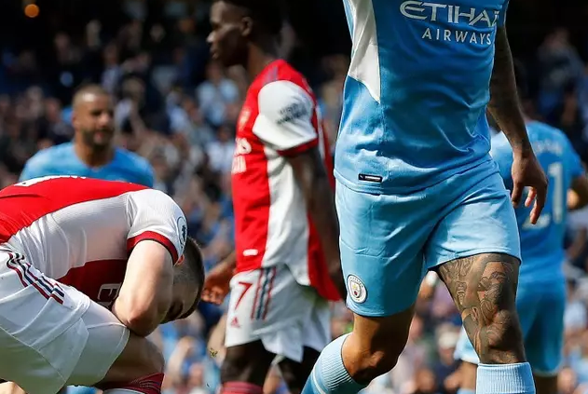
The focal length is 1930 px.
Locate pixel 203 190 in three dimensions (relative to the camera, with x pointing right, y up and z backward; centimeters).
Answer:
(-105, 8, -2230)

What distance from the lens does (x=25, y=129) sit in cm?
2228

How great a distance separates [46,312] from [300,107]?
3.29m

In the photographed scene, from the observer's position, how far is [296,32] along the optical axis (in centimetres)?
2749

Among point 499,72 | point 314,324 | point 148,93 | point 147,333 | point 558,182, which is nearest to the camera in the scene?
point 147,333

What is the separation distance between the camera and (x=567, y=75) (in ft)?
88.0

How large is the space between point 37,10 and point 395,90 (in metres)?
21.6

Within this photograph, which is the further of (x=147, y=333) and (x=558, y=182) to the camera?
(x=558, y=182)

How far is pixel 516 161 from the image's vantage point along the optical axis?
6.96 m

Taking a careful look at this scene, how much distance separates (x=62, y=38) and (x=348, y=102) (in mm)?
19251

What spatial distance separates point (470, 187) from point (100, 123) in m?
4.35

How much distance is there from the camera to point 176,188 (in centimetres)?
2192

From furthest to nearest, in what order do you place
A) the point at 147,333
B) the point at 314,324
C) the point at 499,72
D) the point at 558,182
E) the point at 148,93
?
the point at 148,93, the point at 558,182, the point at 314,324, the point at 499,72, the point at 147,333

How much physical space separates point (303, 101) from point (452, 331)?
11249mm

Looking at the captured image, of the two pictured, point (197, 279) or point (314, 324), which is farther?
point (314, 324)

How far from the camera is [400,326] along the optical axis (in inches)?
264

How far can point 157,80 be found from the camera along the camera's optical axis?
2486cm

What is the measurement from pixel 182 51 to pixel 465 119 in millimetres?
19342

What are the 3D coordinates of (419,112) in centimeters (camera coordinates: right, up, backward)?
(42, 28, -645)

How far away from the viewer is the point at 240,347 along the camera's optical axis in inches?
356

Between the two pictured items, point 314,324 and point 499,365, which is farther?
point 314,324

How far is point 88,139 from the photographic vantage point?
10485 millimetres

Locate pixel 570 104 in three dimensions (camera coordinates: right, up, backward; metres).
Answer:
(3.70, 1.23, -25.74)
